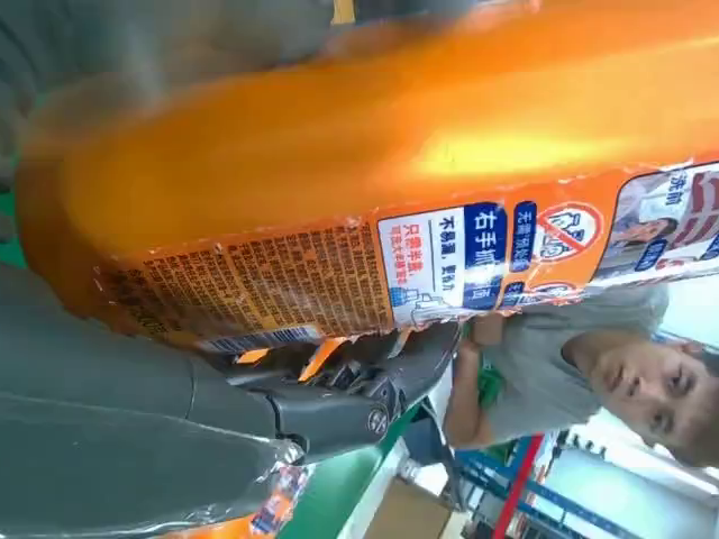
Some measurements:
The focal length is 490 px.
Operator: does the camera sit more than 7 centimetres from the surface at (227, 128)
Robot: Yes
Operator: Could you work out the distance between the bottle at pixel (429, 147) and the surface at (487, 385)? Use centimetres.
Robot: 95.6 centimetres
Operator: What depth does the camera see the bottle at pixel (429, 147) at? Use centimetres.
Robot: 9.1 centimetres
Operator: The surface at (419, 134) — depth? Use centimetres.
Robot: 9.0 centimetres
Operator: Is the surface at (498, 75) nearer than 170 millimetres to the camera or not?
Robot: Yes
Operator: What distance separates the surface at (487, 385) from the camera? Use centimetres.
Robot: 98.0 centimetres
